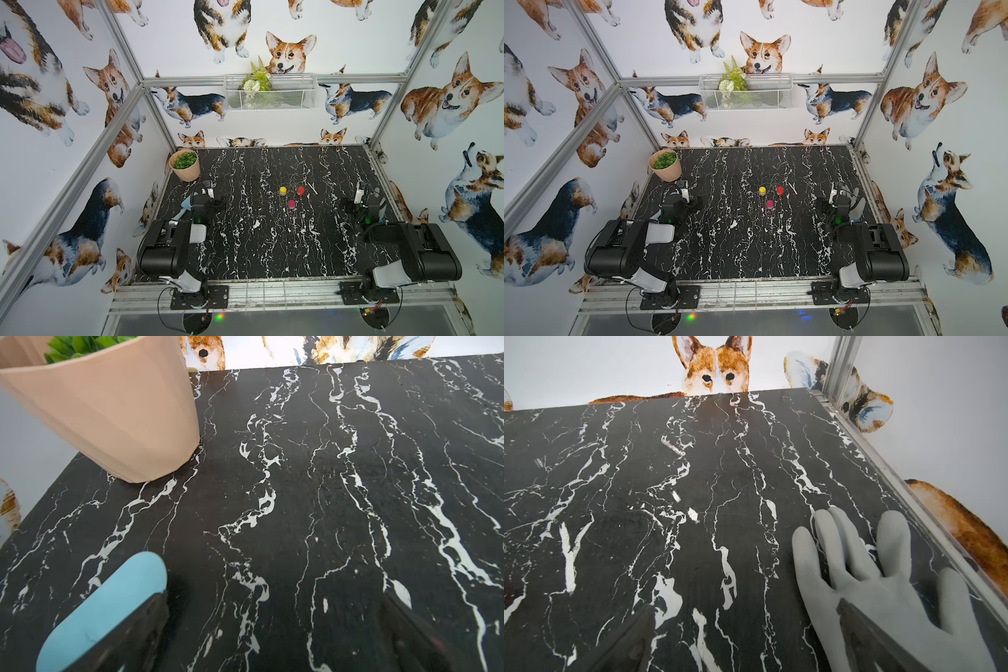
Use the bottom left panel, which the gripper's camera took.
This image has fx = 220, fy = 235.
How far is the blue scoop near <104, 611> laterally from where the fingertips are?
Left: 11.1cm.
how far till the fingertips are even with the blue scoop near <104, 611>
2.8cm.
